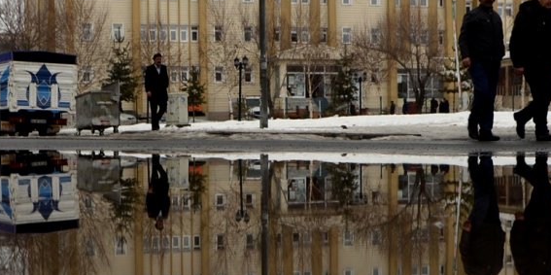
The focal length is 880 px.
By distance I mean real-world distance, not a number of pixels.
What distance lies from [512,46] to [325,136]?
690 centimetres

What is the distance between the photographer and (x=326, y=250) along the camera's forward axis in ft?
11.1

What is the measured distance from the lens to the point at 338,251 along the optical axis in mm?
3364

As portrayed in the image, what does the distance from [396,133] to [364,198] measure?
494 inches

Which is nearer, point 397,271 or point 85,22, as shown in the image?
point 397,271

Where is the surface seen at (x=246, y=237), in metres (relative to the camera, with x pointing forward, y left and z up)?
(3.78, 0.12, -0.43)

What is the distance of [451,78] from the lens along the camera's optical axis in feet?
207

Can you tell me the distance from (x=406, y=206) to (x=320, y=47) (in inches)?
2338

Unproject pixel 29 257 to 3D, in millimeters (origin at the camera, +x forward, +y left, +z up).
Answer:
(3275, 897, -441)

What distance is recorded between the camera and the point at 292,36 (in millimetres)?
65759

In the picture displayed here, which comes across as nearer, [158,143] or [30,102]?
[158,143]

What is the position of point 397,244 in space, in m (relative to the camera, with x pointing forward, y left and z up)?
(3.49, -0.49, -0.43)

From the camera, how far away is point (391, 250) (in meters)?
3.36

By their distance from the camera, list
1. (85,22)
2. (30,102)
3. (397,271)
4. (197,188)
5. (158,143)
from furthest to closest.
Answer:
(85,22) → (30,102) → (158,143) → (197,188) → (397,271)

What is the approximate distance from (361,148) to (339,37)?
61831 millimetres

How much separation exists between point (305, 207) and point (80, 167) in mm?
4967

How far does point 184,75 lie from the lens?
235 feet

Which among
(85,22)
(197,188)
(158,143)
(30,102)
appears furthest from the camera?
(85,22)

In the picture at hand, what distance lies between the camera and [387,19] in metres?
66.9

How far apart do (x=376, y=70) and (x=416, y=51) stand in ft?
17.4

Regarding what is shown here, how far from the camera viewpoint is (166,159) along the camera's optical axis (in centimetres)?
1068

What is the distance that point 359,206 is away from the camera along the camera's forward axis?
4.97m
